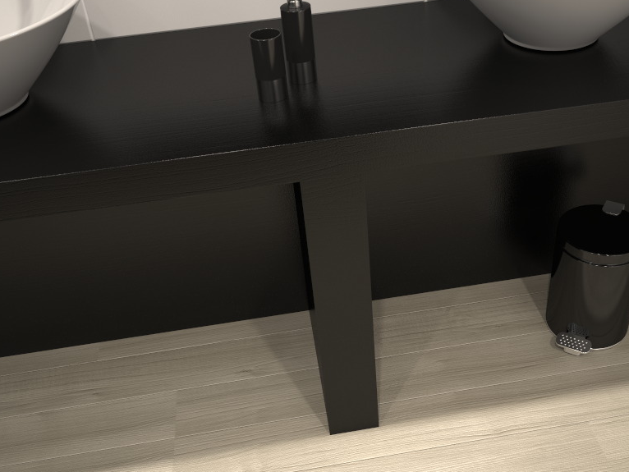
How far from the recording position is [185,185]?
1.36 m

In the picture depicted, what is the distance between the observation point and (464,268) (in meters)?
2.20

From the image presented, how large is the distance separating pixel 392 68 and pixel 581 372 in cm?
98

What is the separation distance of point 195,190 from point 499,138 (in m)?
0.59

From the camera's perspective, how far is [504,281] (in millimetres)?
2243

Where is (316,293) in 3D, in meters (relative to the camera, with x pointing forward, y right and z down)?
(1.56, 0.00, 0.12)

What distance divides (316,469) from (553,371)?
69cm

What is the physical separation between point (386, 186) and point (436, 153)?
0.61 meters

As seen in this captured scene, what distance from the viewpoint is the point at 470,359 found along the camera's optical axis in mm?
2001

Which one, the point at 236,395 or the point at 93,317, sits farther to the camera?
the point at 93,317

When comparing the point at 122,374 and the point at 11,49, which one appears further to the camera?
the point at 122,374

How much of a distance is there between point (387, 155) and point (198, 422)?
948mm

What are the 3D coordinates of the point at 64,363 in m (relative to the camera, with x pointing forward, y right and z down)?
(2.14, -0.72, 0.37)

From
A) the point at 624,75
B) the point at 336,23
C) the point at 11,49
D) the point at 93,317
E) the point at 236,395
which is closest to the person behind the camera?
the point at 11,49

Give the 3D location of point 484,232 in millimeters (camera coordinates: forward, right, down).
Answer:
(2127, 502, -10)

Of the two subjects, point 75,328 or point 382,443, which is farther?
point 75,328

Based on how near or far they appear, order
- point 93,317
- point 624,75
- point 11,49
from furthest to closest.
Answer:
1. point 93,317
2. point 624,75
3. point 11,49

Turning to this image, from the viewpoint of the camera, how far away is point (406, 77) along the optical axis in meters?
1.52

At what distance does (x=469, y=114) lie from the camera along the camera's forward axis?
1370mm

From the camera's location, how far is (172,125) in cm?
144

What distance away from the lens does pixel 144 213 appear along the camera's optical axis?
195 centimetres

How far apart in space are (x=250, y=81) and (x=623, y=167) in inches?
44.8

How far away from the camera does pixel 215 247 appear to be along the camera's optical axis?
2.04 metres
